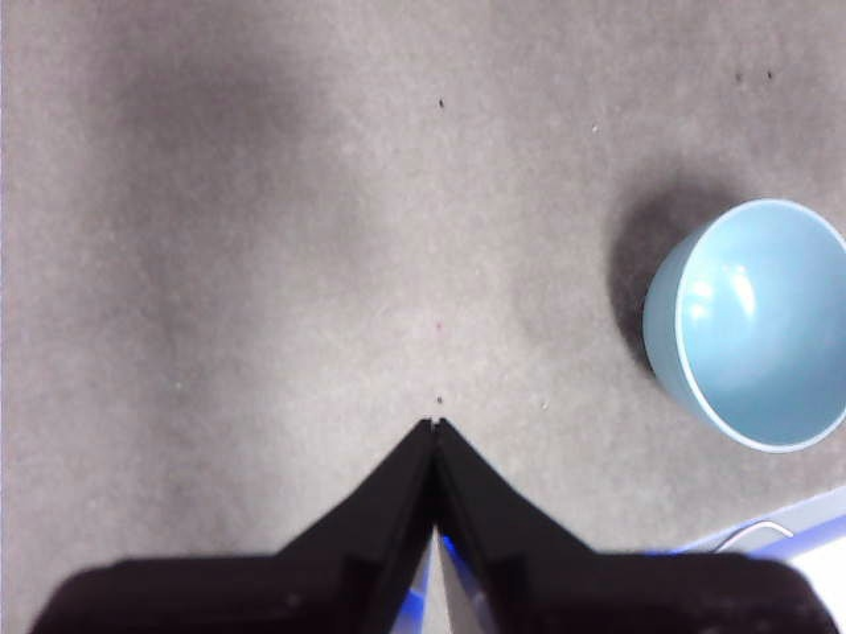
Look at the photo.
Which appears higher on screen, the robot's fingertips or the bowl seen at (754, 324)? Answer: The bowl seen at (754, 324).
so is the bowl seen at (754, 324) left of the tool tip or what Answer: no
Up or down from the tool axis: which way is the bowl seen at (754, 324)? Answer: Down.
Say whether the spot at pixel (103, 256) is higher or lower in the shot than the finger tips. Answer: Higher.
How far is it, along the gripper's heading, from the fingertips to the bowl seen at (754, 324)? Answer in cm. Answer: Approximately 21.6 centimeters.
